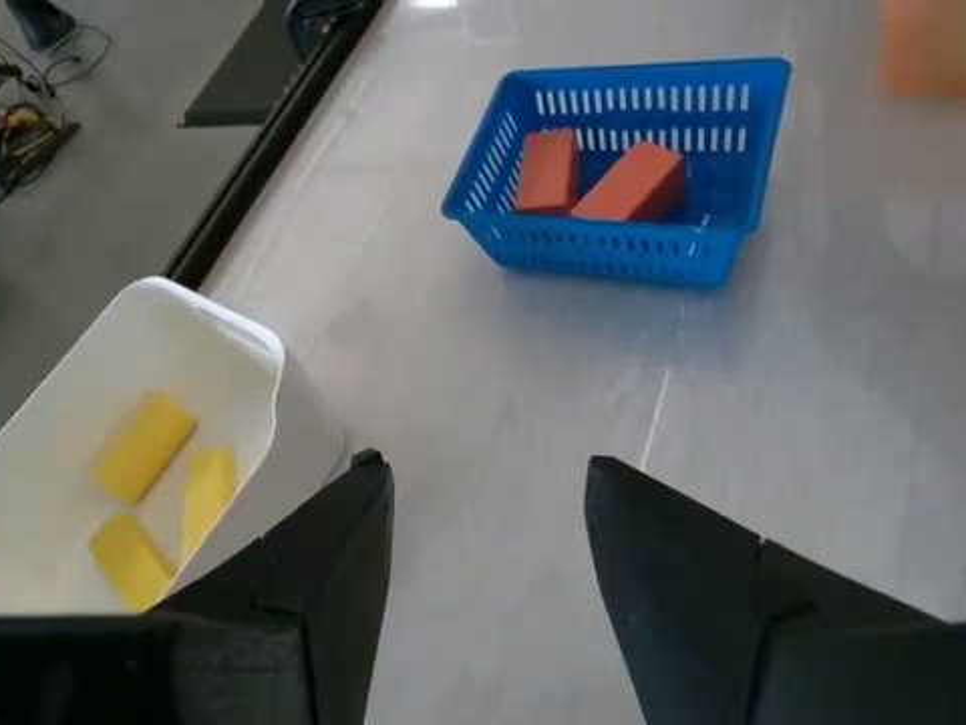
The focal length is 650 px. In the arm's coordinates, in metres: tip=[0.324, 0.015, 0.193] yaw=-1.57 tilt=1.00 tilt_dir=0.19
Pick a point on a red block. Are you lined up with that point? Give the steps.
Red block: at (550, 168)
Where the gripper would land if it went straight down: (597, 687)
Offset right in the image ≈ 0.017 m (measured parallel to the ground, though from here the point appears left of the landing spot)
Offset up in the image ≈ 0.258 m
Image right, in the arm's axes = (cos(yaw), sin(yaw)) = (cos(-1.57), sin(-1.57)) = (0.001, -1.000)
Image up, in the arm's axes = (-sin(yaw), cos(yaw)) = (1.000, 0.001)
Move = offset right × image right + offset up × image up = 0.017 × (0.001, -1.000) + 0.258 × (1.000, 0.001) = (0.258, -0.017) m
Goal = tip + move = (0.324, 0.015) + (0.258, -0.017) = (0.582, -0.002) m
Length of the move = √(0.258² + (-0.017)²) = 0.259 m
Lined up (within 0.02 m)? 0.259 ≥ 0.02, so no
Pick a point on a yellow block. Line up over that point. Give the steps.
Yellow block: at (133, 460)
Where the gripper would land if it went straight down: (597, 687)
Offset right in the image ≈ -0.242 m
Offset up in the image ≈ 0.130 m
Image right, in the arm's axes = (cos(yaw), sin(yaw)) = (cos(-1.57), sin(-1.57)) = (0.001, -1.000)
Image up, in the arm's axes = (-sin(yaw), cos(yaw)) = (1.000, 0.001)
Move = offset right × image right + offset up × image up = -0.242 × (0.001, -1.000) + 0.130 × (1.000, 0.001) = (0.130, 0.242) m
Goal = tip + move = (0.324, 0.015) + (0.130, 0.242) = (0.454, 0.257) m
Length of the move = √(0.130² + 0.242²) = 0.275 m
Lined up already (within 0.02 m)? 0.275 ≥ 0.02, so no
